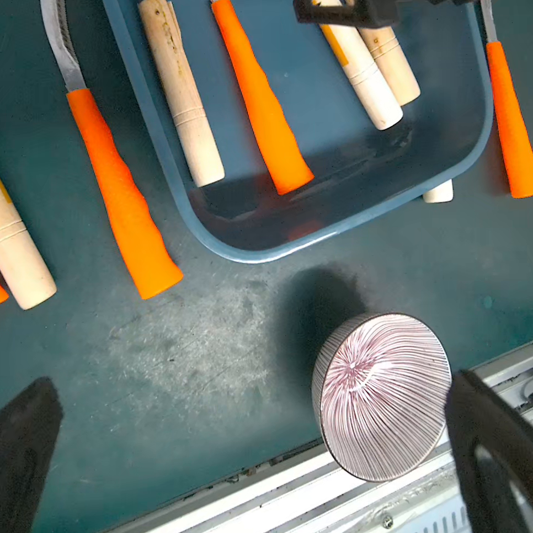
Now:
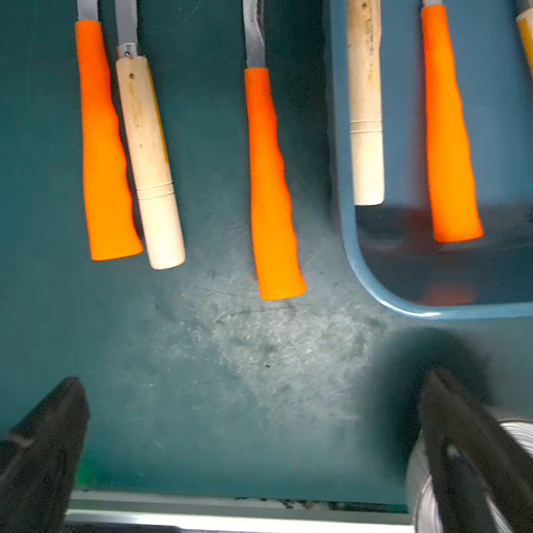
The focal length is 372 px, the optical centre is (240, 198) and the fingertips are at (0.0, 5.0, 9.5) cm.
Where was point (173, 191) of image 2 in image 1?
[24, 228]
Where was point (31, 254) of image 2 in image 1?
out of view
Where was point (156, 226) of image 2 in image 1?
[14, 267]
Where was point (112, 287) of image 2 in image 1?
out of view
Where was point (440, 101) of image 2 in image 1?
[247, 79]
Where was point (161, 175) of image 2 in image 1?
[5, 216]
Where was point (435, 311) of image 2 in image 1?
[289, 248]
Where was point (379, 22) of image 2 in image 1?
[176, 24]
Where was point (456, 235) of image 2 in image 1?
[292, 184]
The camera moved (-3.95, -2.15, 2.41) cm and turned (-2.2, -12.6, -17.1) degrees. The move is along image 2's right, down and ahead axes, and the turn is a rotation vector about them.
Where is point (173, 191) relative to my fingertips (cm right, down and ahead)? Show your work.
In image 1: (24, 228)
Lens distortion: small
With the camera's turn undone = (24, 228) rotated by (2.2, 12.6, 17.1) degrees = (124, 164)
Disparity in x = 124 - 173 = -49 px
Pixels from centre = 124 - 240 = -116 px
Depth = (focal length * move right - pixels from centre * move ahead) / disparity = (372 * (-3.95) - (-116) * 2.41) / (-49) = (-1469.4 - (-279.56)) / (-49) = -1189.84 / (-49) = 24.3 cm
Right of the camera = (x - centre x) * depth / focal length = (173 - 240) * 24.3 / 372 = -4.4 cm
Down from the camera = (y - centre y) * depth / focal length = (191 - 198) * 24.3 / 372 = -0.5 cm
Offset = (right, down, depth) - fingertips = (-4.4, -0.5, 24.3) - (0.0, 5.0, 9.5) = (-4.4, -5.5, 14.8) cm
Between the fingers? no
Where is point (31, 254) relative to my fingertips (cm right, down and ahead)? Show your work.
In image 1: out of view, so can't triangulate
Depth ~ 25.7 cm
Right of the camera ~ -14.5 cm
Down from the camera ~ 3.6 cm
Offset = (right, down, depth) - fingertips = (-14.5, 3.6, 25.7) - (0.0, 5.0, 9.5) = (-14.5, -1.4, 16.2) cm
Between the fingers? no
